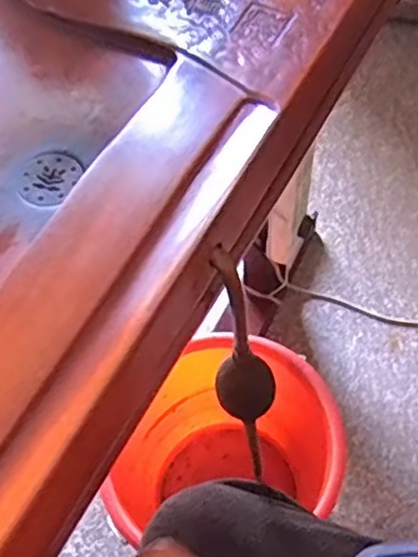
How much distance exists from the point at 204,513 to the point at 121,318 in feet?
0.868

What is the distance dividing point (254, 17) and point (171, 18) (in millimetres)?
50

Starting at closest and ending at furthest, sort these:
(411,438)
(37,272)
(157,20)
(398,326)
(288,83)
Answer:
(37,272) < (288,83) < (157,20) < (411,438) < (398,326)

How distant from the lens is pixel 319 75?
37.8 cm

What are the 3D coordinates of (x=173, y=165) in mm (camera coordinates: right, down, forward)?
(-18, -56, 330)

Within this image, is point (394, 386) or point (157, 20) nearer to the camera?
point (157, 20)

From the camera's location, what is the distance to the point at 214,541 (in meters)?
0.479

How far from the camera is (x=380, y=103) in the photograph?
1.457 m

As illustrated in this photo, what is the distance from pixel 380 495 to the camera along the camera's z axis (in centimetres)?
97.4

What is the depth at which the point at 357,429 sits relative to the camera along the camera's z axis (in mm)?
1051

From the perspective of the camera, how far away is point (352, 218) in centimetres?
128.9

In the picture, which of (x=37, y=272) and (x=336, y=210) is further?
(x=336, y=210)

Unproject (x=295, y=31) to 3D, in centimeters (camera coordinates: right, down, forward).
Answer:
(5.0, -14.1, 37.9)

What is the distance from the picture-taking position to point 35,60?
39.2 cm

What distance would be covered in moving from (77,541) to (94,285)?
0.807 meters

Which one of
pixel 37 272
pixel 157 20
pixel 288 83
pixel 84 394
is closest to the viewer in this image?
pixel 84 394

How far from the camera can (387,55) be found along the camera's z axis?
152.3 cm

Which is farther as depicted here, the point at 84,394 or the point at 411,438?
the point at 411,438

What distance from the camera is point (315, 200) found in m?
1.322

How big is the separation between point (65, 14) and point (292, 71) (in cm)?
15.0

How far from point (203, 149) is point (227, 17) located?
0.105m

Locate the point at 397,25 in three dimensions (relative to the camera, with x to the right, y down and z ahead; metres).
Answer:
(0.453, -0.607, 1.581)

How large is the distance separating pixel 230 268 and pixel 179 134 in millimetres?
75
